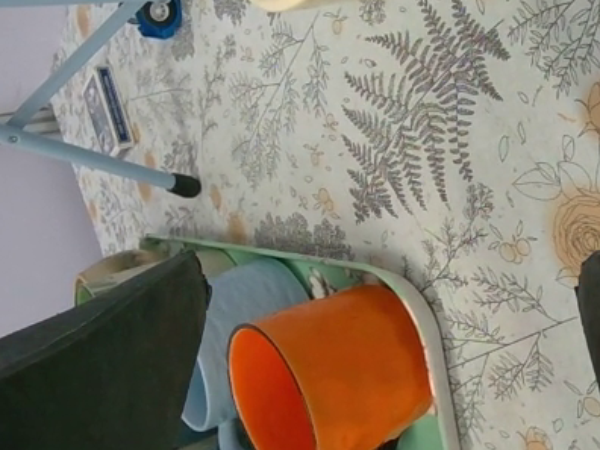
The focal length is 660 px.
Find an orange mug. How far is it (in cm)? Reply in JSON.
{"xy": [328, 370], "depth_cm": 31.3}
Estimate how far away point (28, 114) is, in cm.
45.7
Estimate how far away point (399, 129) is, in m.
0.35
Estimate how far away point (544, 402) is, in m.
0.31
